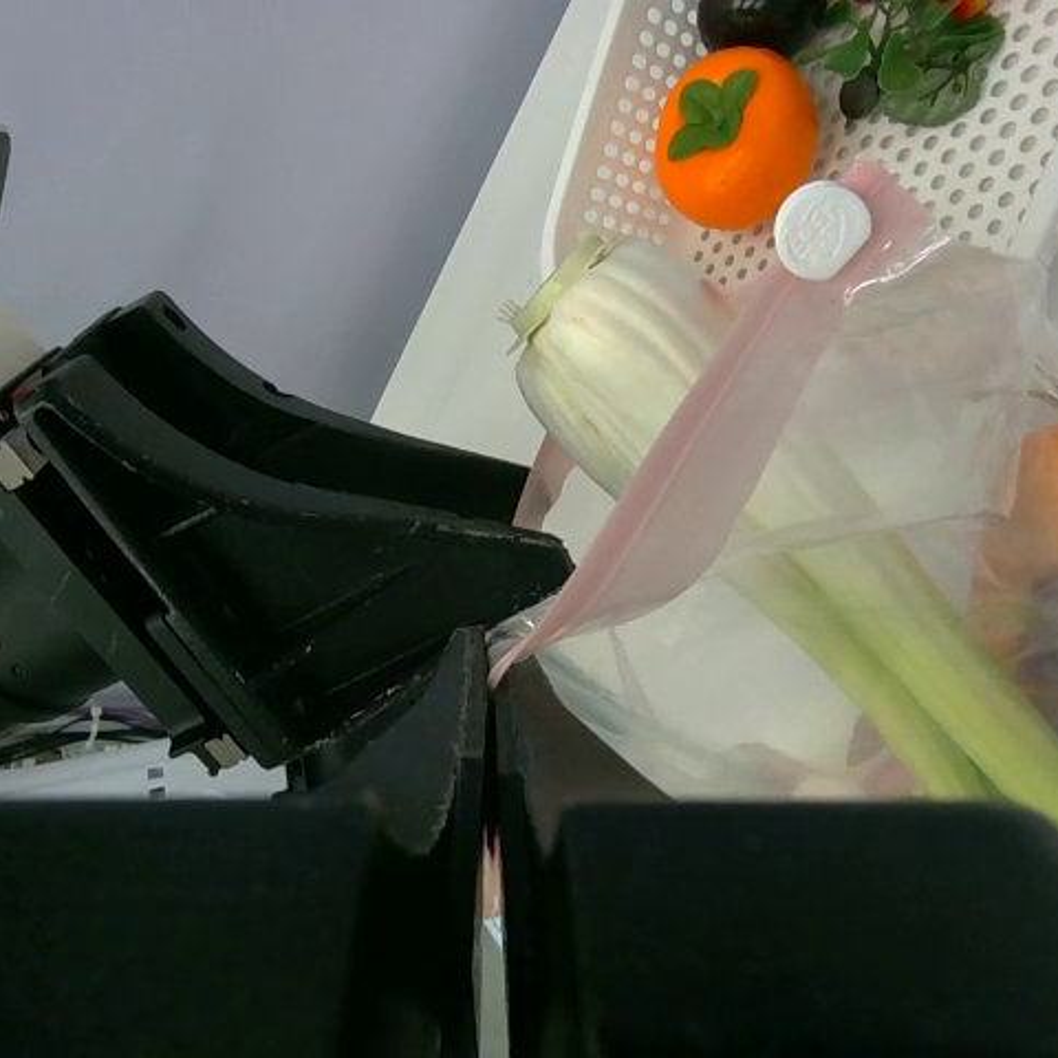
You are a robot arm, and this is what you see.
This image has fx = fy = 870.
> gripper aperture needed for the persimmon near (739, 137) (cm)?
7.9 centimetres
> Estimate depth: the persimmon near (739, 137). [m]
0.403 metres
